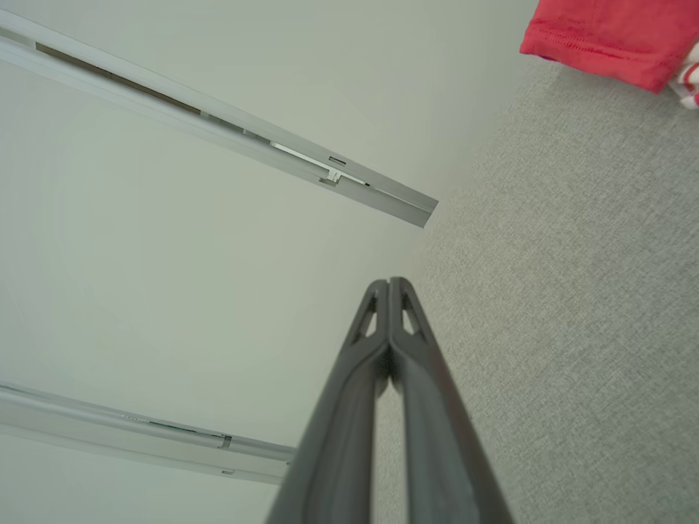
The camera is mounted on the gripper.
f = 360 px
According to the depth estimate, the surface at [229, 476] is 1.25 meters from the camera.
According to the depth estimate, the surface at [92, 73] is 0.67 meters from the camera.
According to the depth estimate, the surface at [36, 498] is 1.36 meters from the camera.
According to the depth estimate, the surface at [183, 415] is 1.22 meters from the camera.
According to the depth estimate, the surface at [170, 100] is 0.70 meters from the camera.
